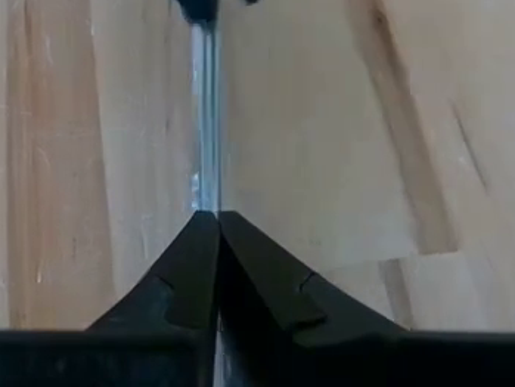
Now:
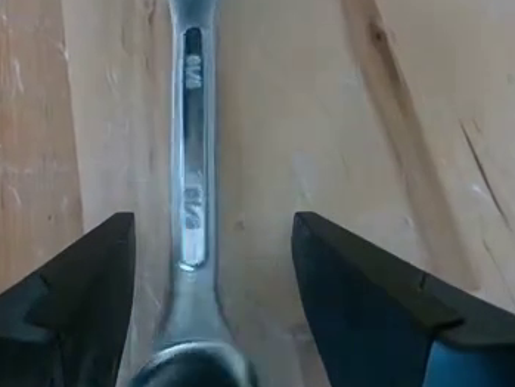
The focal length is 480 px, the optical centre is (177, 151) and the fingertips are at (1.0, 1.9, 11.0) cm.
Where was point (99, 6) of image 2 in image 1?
out of view
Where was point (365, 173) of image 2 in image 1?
[359, 146]
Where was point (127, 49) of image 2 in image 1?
[148, 28]
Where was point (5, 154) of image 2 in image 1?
[35, 120]
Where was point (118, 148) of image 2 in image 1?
[137, 116]
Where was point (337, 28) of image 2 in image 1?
[340, 11]
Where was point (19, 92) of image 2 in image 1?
[49, 64]
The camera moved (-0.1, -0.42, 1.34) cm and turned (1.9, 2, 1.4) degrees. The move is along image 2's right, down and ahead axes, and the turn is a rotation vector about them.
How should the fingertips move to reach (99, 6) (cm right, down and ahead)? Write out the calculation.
Match in image 1: out of view, so can't triangulate
Depth by eye ~ 14.2 cm
Right of the camera = (x - centre x) * depth / focal length = (99 - 177) * 14.2 / 480 = -2.3 cm
Down from the camera = (y - centre y) * depth / focal length = (6 - 151) * 14.2 / 480 = -4.3 cm
From the fingertips = (right, down, depth) - fingertips = (-2.3, -4.3, 14.2) - (1.0, 1.9, 11.0) = (-3.3, -6.2, 3.2) cm
Between the fingers? no
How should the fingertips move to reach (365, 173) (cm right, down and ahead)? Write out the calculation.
Match in image 1: (359, 146)
Lens distortion: small
Without the rotation = (359, 146) rotated by (-1.9, -2, -1.4) degrees = (340, 158)
Disparity in x = 340 - 365 = -25 px
Pixels from centre = 340 - 177 = 163 px
Depth = (focal length * move right - pixels from centre * move ahead) / disparity = (480 * (-0.1) - 163 * 1.34) / (-25) = (-48 - 218.42) / (-25) = -266.42 / (-25) = 10.7 cm
Right of the camera = (x - centre x) * depth / focal length = (365 - 177) * 10.7 / 480 = 4.2 cm
Down from the camera = (y - centre y) * depth / focal length = (173 - 151) * 10.7 / 480 = 0.5 cm
From the fingertips = (right, down, depth) - fingertips = (4.2, 0.5, 10.7) - (1.0, 1.9, 11.0) = (3.2, -1.4, -0.3) cm
Between the fingers? maybe
